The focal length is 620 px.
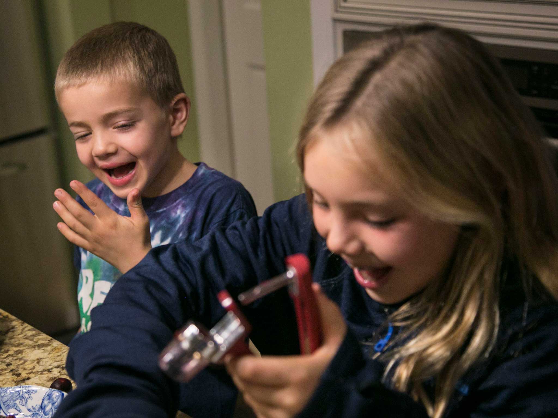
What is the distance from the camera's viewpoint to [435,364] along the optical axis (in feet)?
2.22

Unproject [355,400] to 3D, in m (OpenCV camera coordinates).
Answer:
(0.07, 0.17, 0.54)

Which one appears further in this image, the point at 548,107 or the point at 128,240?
the point at 548,107

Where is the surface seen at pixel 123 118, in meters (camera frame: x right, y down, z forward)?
(-0.28, -0.16, 1.10)

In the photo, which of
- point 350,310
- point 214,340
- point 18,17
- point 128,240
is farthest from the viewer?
point 18,17

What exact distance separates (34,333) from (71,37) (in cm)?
148

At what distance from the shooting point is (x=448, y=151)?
62 cm

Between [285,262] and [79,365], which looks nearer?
[79,365]

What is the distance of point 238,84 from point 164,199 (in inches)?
59.4

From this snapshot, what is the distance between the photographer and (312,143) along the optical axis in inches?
26.4

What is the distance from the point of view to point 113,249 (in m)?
0.96

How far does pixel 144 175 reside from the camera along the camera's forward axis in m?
1.13

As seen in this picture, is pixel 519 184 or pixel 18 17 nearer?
pixel 519 184

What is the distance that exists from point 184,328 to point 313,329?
0.38 ft

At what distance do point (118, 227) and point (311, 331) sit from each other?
0.54 meters

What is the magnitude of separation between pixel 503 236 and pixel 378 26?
3.61 ft

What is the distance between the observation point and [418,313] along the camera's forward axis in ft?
2.42

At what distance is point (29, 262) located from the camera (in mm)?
2291

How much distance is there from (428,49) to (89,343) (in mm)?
484

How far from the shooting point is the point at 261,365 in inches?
19.4

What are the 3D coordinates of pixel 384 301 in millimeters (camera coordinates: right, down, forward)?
(122, 107, 712)

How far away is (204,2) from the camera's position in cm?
250

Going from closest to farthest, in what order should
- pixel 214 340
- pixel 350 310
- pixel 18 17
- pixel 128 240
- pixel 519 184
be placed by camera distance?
pixel 214 340 → pixel 519 184 → pixel 350 310 → pixel 128 240 → pixel 18 17
